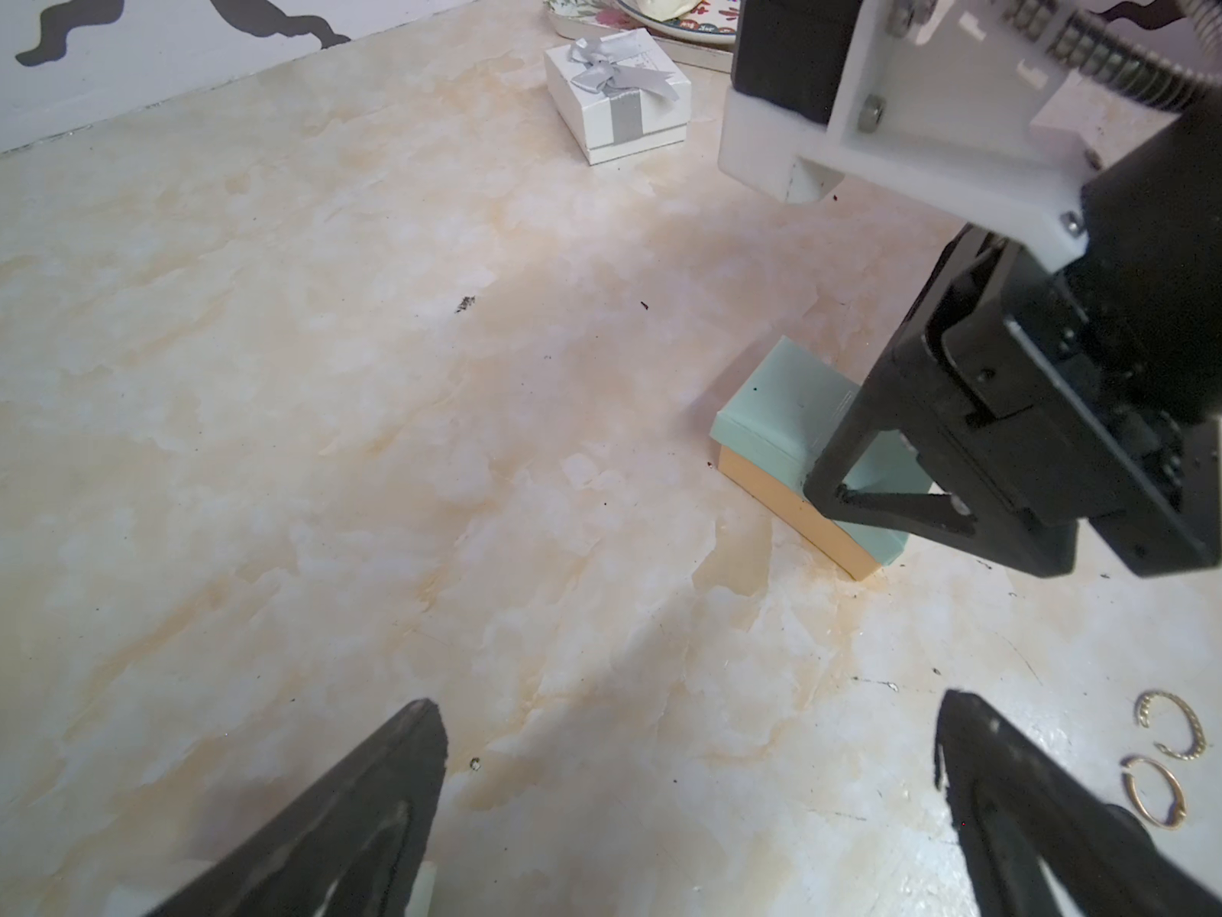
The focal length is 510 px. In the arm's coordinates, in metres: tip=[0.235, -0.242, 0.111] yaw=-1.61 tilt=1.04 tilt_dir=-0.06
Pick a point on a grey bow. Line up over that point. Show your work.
Grey bow: pixel (606, 78)
Going straight down, the gripper lands at: (678, 756)
Gap right in the image ≈ -0.048 m
Gap up in the image ≈ 0.345 m
Image right, in the arm's axes = (cos(yaw), sin(yaw)) = (cos(-1.61), sin(-1.61)) = (-0.039, -0.999)
Image up, in the arm's axes = (-sin(yaw), cos(yaw)) = (0.999, -0.039)
Move = gap right × image right + gap up × image up = -0.048 × (-0.039, -0.999) + 0.345 × (0.999, -0.039) = (0.347, 0.034) m
Target = tip + move = (0.235, -0.242) + (0.347, 0.034) = (0.582, -0.208) m
Distance to move = √(0.347² + 0.034²) = 0.349 m
Lined up already (within 0.02 m)? 0.349 ≥ 0.02, so no
